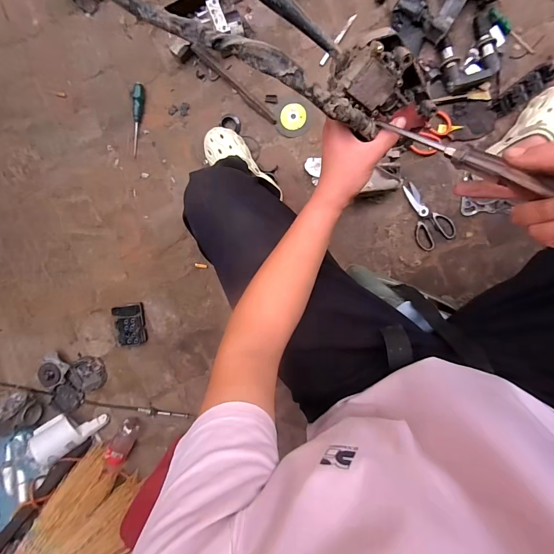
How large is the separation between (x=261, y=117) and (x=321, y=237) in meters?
0.608

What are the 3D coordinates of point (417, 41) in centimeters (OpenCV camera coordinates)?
(33.3, -55.9, 75.3)

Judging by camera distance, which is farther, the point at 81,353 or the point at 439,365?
the point at 81,353

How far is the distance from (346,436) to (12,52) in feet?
4.193

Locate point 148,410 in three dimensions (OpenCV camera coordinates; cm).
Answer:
(-40.2, 41.6, 102.3)

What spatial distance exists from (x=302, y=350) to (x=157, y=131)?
0.758m

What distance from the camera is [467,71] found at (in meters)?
0.769

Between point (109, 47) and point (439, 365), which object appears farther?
point (109, 47)

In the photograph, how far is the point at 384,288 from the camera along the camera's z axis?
0.675 meters

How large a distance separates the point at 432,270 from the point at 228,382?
0.711m

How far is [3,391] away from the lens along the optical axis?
1074mm

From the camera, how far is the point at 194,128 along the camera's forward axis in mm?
888

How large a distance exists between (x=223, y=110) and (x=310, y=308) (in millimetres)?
654

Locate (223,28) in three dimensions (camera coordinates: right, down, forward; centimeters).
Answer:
(-12.7, -59.1, 74.7)

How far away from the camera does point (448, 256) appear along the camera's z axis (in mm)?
854

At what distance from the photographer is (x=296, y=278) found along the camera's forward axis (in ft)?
1.250

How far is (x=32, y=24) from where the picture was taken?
86.7cm

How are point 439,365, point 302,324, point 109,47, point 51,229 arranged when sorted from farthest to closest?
1. point 51,229
2. point 109,47
3. point 302,324
4. point 439,365

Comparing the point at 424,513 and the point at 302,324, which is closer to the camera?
the point at 424,513

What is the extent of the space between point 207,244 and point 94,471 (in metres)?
0.992

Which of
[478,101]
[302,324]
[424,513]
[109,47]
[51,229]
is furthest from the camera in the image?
[51,229]

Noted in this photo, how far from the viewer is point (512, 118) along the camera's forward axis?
30.19 inches

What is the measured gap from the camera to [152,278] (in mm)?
967
